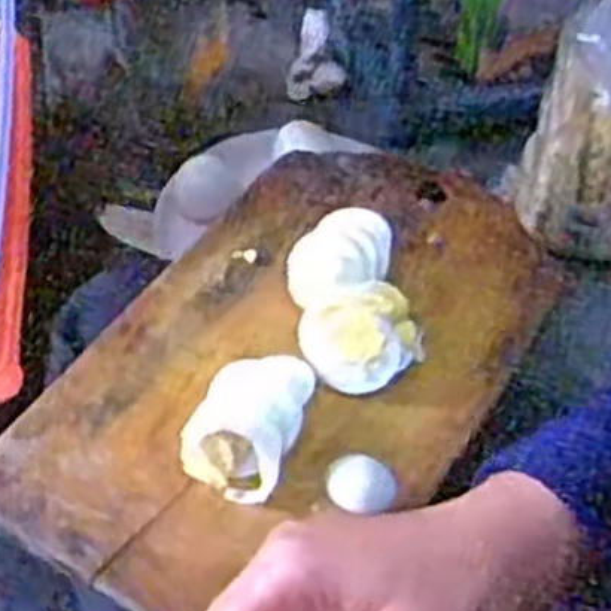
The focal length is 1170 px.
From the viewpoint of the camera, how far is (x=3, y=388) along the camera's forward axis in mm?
627

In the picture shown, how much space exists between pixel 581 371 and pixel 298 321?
0.14 m

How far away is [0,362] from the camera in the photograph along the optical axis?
2.056ft

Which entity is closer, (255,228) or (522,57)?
(255,228)

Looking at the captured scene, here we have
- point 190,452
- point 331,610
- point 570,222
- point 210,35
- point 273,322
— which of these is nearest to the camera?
point 331,610

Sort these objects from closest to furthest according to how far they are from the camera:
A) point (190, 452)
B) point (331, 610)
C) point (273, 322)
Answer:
1. point (331, 610)
2. point (190, 452)
3. point (273, 322)

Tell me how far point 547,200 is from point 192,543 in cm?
35.9

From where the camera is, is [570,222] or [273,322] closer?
[273,322]

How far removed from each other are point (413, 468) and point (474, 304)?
0.11 meters

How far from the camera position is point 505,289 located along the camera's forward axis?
24.35 inches

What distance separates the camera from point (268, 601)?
370 millimetres

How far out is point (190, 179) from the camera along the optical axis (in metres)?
0.79

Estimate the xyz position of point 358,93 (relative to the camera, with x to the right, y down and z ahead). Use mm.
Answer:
(38, -155, 853)

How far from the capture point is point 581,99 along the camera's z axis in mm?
696

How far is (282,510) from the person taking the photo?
1.674ft

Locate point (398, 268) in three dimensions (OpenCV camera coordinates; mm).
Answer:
(48, -19, 612)

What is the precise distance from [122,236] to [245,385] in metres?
0.27

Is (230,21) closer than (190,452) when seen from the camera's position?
No

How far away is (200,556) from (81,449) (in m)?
0.07

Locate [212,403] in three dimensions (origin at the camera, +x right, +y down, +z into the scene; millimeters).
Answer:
(-42, 44, 530)

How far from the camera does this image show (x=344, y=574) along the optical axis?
0.37 metres

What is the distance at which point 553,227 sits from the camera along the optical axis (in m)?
0.76

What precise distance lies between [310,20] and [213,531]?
466 millimetres
